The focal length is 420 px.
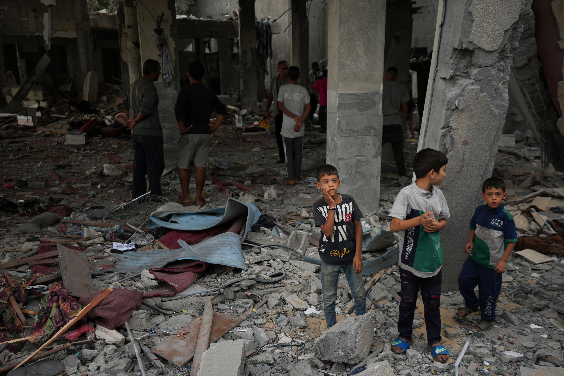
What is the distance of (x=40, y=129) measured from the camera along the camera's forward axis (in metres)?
14.0

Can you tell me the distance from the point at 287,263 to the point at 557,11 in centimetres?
469

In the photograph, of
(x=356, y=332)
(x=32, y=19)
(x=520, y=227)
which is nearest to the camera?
(x=356, y=332)

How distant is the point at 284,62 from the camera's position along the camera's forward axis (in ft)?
27.9

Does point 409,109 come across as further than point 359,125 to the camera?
Yes

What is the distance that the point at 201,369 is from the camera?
268 cm

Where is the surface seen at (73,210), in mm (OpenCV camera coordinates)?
(-3073, 339, 6254)

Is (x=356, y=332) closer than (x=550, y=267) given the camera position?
Yes

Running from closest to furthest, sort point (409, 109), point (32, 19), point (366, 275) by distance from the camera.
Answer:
point (366, 275) < point (409, 109) < point (32, 19)

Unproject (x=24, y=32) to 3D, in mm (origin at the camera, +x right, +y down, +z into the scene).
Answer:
(-11097, -6683, 18281)

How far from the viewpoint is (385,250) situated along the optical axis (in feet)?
15.8

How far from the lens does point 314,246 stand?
203 inches

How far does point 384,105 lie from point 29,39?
17.7 metres

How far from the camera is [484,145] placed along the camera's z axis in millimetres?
3609

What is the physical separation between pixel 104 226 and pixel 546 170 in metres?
7.05

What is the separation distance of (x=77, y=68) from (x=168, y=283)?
1901 cm

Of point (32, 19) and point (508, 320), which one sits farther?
point (32, 19)

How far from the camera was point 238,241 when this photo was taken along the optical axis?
15.6ft

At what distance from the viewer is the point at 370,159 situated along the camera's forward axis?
607 cm

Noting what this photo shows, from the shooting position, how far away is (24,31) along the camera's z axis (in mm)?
18188

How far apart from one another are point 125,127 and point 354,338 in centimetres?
1186

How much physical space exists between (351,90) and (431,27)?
16300 mm

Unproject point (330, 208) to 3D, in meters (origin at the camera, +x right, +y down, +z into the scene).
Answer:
(0.33, 0.14, 2.89)
